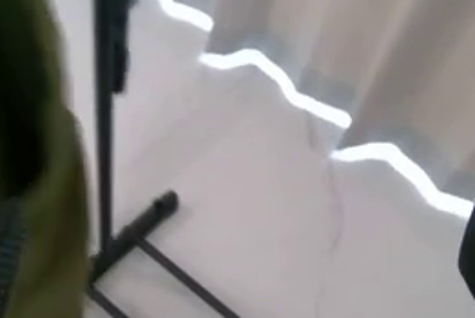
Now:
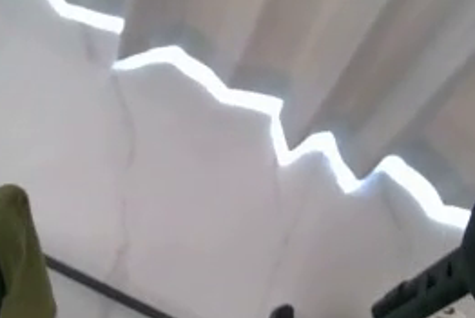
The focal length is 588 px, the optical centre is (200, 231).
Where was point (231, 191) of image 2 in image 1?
[427, 295]
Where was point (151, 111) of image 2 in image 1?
[360, 202]
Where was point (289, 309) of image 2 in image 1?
out of view
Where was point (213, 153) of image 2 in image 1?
[414, 254]
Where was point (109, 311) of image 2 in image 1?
out of view
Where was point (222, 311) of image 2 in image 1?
out of view
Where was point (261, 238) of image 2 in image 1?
out of view
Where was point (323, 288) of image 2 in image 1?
out of view
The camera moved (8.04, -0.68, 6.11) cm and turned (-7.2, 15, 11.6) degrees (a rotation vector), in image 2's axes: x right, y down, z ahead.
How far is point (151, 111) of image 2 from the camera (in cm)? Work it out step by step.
Match in image 1: (360, 202)
Lens distortion: small
Corrected for the turn = (360, 202) rotated by (7.2, -15, -11.6) degrees = (188, 114)
Parallax in x = 188 − 151 = 37 px
Pixels from centre = 188 − 200 = -12 px
Depth = (focal length × move right − pixels from centre × move ahead) / parallax = (588 × 8.04 − (-12) × 6.11) / 37 = (4727.52 − (-73.32)) / 37 = 4800.84 / 37 = 129.8 cm
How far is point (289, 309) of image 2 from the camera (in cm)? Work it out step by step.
Match in image 1: out of view, so can't triangulate
Depth ≈ 111.9 cm
